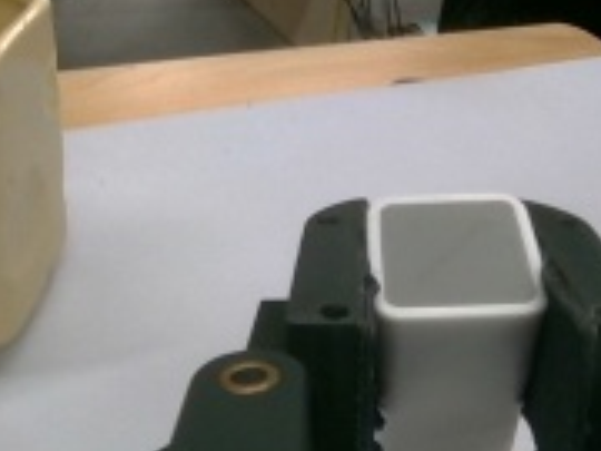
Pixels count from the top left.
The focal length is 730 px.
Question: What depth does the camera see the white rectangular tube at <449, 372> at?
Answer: about 9.0 cm

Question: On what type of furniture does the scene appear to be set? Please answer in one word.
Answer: Table

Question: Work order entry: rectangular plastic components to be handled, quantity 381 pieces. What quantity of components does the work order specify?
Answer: 381 pieces

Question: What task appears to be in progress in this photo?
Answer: A gripper appears to be grasping a white, square-ended object.

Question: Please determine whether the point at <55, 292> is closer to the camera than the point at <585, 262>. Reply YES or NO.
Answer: NO

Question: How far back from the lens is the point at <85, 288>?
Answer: about 29.3 cm

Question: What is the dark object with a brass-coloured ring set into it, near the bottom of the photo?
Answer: It appears to be part of the gripper's mechanism.

